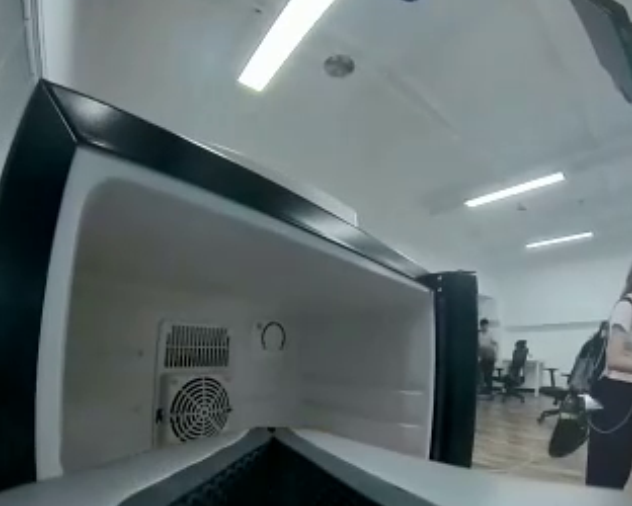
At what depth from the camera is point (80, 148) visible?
88 mm

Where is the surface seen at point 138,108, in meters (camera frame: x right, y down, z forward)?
(-1.744, -1.525, 2.679)

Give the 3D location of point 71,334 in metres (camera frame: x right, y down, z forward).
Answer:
(-0.222, 0.073, 0.222)

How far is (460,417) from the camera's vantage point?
1.097 feet

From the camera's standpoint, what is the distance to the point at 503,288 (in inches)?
217.48

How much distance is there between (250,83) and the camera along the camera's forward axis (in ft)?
6.74

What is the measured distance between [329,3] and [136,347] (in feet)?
6.29

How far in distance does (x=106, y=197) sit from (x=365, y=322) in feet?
1.17

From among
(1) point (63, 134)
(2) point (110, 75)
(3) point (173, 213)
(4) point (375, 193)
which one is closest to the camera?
(1) point (63, 134)

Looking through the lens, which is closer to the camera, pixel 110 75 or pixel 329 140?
pixel 110 75

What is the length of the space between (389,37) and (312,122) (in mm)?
1194

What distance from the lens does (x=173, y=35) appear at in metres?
2.11

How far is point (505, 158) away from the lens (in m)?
3.75

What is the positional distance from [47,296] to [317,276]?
0.672 ft

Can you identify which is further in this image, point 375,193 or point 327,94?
point 375,193

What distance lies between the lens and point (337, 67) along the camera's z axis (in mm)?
1905

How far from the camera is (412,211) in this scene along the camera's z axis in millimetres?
4709

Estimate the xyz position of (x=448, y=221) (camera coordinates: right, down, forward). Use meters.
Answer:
(2.234, -0.544, 5.100)

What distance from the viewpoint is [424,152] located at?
3741 mm

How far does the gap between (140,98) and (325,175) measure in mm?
2224

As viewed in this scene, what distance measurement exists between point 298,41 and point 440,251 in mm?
4180

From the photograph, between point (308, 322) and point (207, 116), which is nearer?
point (308, 322)

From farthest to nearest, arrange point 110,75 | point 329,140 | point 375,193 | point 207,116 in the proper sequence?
point 375,193 > point 329,140 > point 207,116 > point 110,75
